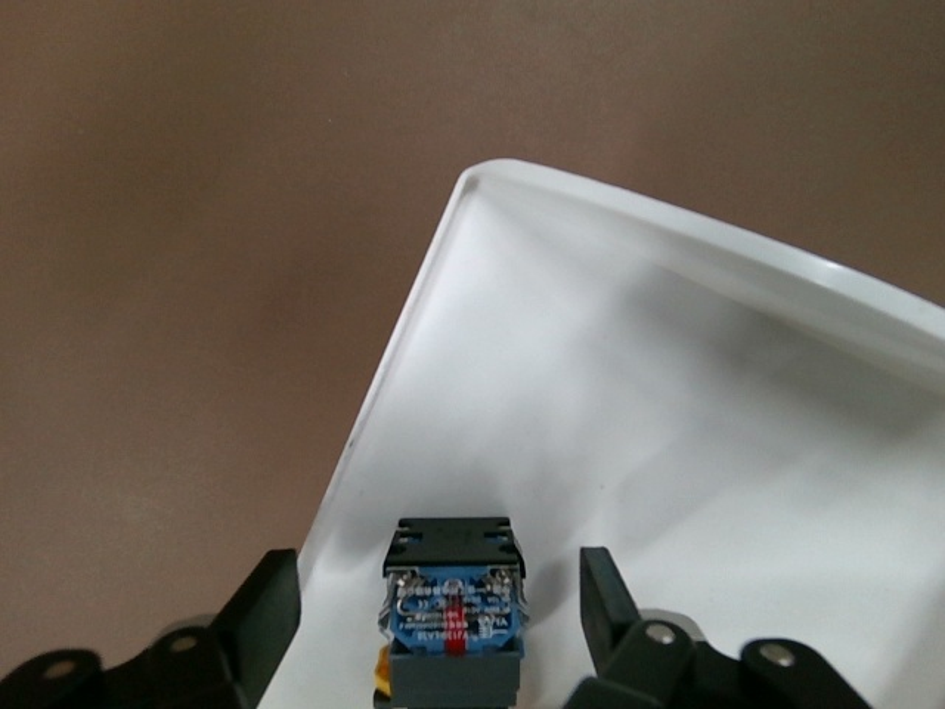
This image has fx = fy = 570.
From where the picture was taken, the button at 449,610 is about 138 millimetres away.
